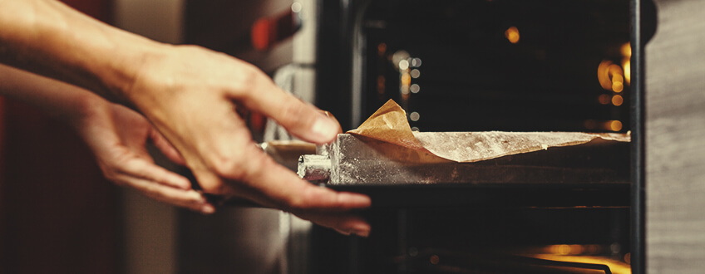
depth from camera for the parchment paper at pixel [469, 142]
Around 22.1 inches

